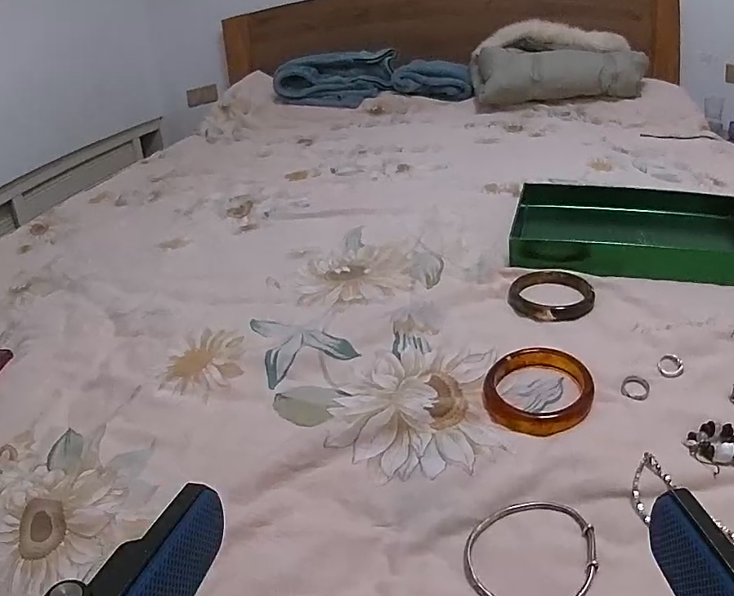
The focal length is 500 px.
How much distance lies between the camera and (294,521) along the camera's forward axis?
0.830 ft

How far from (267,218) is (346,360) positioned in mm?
414

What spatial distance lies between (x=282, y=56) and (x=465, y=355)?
1947mm

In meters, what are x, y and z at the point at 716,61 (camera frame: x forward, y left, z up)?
(1.520, -1.365, 1.012)

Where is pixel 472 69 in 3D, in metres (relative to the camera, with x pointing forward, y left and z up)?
(1.527, -0.328, 0.767)

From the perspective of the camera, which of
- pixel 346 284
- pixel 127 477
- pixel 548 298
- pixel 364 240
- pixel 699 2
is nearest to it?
pixel 127 477

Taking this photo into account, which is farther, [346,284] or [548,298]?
[346,284]

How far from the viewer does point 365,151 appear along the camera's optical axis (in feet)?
3.571

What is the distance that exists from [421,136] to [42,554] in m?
1.131

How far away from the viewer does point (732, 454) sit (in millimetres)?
229

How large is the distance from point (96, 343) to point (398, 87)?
1.382 m

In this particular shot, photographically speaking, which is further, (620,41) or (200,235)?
(620,41)

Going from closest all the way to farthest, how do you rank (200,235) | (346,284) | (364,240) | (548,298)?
(548,298)
(346,284)
(364,240)
(200,235)

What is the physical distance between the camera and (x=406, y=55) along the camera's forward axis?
71.40 inches

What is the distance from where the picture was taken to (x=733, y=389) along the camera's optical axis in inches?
11.07

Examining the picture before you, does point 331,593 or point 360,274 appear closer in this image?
point 331,593

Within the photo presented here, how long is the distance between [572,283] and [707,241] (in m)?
0.224

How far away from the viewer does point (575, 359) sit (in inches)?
12.81

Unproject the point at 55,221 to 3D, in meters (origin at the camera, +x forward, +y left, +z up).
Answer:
(0.994, 0.722, 0.188)

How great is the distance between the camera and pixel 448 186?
749 millimetres

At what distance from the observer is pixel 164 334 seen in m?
0.455

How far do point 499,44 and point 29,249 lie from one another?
1.445 metres

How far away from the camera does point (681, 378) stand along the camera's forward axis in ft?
0.995
